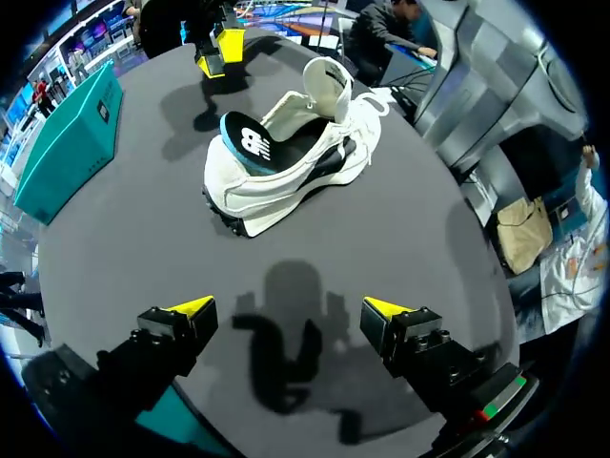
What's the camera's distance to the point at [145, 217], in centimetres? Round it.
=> 24 centimetres
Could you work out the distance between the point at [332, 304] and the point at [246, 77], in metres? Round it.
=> 0.50 metres
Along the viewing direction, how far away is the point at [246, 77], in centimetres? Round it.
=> 37 centimetres
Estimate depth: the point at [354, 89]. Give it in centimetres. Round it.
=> 39 centimetres
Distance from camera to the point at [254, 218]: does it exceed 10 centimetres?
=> yep
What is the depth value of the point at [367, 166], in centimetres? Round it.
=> 31 centimetres
